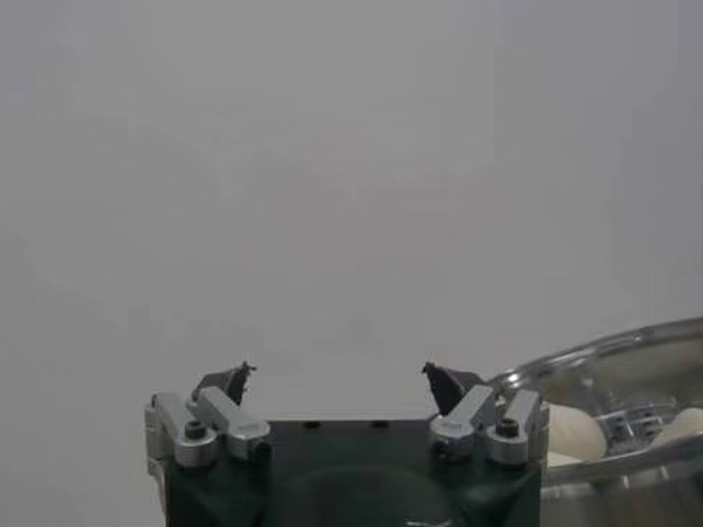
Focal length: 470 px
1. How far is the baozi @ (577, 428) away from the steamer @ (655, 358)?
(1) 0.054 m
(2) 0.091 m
(2) 0.091 m
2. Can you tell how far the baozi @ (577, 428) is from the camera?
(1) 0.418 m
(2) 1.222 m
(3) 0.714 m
(1) 0.418 m
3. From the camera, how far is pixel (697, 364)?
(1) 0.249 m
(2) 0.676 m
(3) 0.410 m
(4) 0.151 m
(3) 0.410 m
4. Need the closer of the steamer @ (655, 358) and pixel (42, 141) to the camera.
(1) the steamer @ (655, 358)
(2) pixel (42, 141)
(1) the steamer @ (655, 358)
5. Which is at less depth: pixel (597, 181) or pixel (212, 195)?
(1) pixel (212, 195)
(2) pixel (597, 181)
(1) pixel (212, 195)
